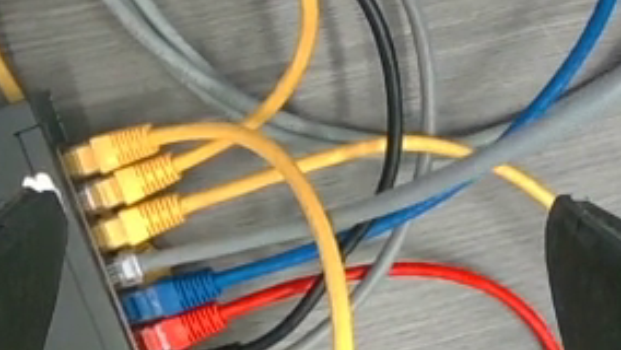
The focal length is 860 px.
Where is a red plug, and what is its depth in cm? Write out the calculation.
Position in the image: (176, 335)
Edges: (137, 346), (225, 318)
Size in pixels = √((225 - 137)² + (346 - 318)²) = 92 px
Real size ≈ 3.4 cm
Depth = focal length · real size / size in pixels = 860 · 3.4 / 92 = 31.8 cm
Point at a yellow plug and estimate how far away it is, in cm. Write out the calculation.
Position in the image: (160, 215)
Edges: (97, 244), (179, 203)
Size in pixels = √((179 - 97)² + (244 - 203)²) = 92 px
Real size ≈ 3.3 cm
Depth = focal length · real size / size in pixels = 860 · 3.3 / 92 = 30.8 cm
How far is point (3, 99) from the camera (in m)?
0.324
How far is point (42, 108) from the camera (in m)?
0.303
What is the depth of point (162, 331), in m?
0.314
